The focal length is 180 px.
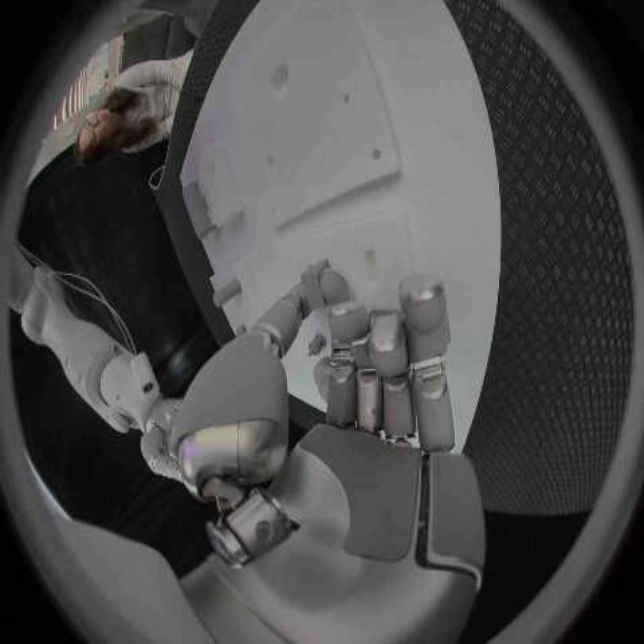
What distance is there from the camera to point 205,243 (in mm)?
256

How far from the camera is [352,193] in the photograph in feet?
0.342

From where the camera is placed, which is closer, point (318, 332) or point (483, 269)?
point (483, 269)

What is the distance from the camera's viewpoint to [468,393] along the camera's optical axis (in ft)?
0.380

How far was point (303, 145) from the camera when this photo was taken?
3.81 inches

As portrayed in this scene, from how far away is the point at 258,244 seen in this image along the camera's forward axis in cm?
17.8

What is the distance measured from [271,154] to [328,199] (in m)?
0.058

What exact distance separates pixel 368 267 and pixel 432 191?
0.055 metres

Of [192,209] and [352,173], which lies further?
[192,209]

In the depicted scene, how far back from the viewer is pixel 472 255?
0.258ft

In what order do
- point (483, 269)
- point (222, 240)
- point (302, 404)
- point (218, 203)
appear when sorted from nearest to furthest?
1. point (483, 269)
2. point (218, 203)
3. point (222, 240)
4. point (302, 404)

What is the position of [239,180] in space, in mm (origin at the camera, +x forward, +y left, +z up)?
(149, 85, 113)

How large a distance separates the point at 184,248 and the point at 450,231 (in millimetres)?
508

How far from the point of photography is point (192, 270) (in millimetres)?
377

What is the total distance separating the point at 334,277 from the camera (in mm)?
116

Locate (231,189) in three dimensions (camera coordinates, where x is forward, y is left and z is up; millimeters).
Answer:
(156, 97, 110)

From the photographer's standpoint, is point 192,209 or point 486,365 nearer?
point 486,365

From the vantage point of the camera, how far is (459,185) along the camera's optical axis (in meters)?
0.068

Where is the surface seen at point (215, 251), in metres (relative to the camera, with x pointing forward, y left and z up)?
(0.247, 0.171, 0.088)

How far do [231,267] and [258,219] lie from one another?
10.0cm

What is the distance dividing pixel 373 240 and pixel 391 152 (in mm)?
43

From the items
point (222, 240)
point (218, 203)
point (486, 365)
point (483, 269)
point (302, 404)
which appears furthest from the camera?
point (302, 404)
